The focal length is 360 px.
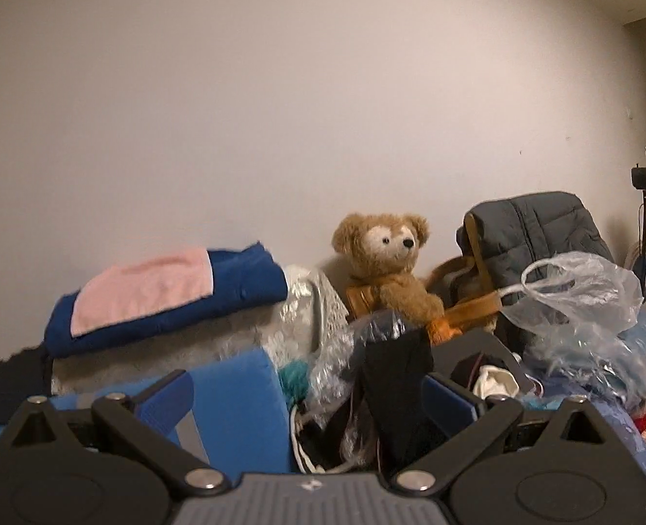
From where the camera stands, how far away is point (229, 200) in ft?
3.09

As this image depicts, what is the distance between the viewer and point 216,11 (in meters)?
0.89

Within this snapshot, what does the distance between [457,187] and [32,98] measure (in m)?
1.41

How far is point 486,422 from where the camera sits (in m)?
0.07

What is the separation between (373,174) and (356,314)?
0.44 m

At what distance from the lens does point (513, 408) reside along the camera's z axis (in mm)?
78

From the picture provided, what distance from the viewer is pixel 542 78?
1340 mm

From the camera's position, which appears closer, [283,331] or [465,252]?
[283,331]

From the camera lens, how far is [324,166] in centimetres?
101.8

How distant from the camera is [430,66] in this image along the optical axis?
1129 millimetres

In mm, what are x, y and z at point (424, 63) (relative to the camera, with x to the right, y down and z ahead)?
(367, -715, 1120)

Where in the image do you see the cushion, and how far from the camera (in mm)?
(233,397), 636 mm

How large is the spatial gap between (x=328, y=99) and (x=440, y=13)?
2.301 ft

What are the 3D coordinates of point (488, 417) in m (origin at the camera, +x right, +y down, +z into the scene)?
(0.041, 0.037, 0.076)

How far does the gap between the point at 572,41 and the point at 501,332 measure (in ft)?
6.52

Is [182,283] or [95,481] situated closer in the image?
[95,481]

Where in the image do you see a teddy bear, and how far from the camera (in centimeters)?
(389, 271), 88.2 centimeters

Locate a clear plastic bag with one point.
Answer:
[587, 309]

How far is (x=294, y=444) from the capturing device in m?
0.63

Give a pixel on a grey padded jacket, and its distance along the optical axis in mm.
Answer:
[535, 232], 884 mm

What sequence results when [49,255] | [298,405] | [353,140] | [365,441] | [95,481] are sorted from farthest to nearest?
1. [353,140]
2. [49,255]
3. [298,405]
4. [365,441]
5. [95,481]
